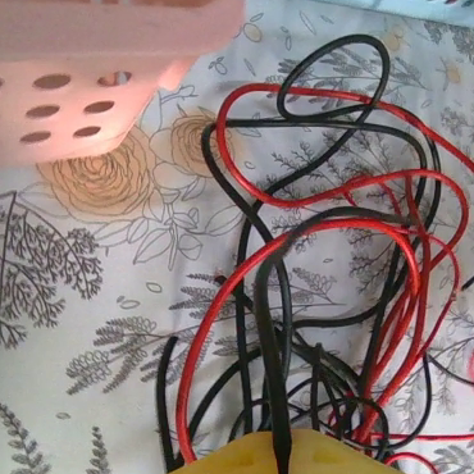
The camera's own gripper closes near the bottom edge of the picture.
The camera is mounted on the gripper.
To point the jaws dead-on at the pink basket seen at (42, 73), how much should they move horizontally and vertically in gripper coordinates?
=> The gripper should go 5.2 cm to the left and 6.5 cm up.
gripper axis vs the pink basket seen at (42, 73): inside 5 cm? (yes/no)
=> No
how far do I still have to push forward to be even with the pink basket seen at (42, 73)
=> 4.6 cm along the approach axis.
